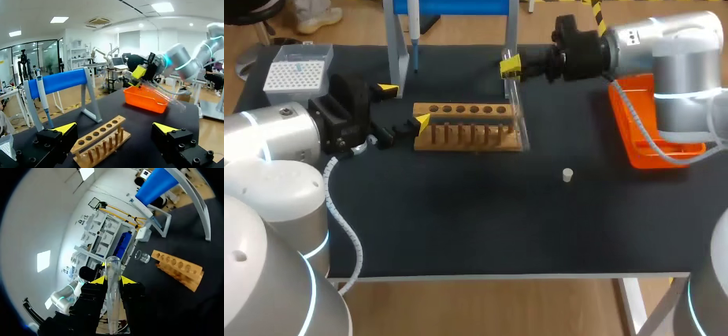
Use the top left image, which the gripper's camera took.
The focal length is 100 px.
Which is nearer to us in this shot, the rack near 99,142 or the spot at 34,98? the spot at 34,98
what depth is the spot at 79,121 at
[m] 0.503 metres
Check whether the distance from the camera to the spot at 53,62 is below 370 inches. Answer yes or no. yes
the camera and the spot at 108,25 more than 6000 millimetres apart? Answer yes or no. no
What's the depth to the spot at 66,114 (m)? 0.567 metres
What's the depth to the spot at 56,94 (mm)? 3014 millimetres
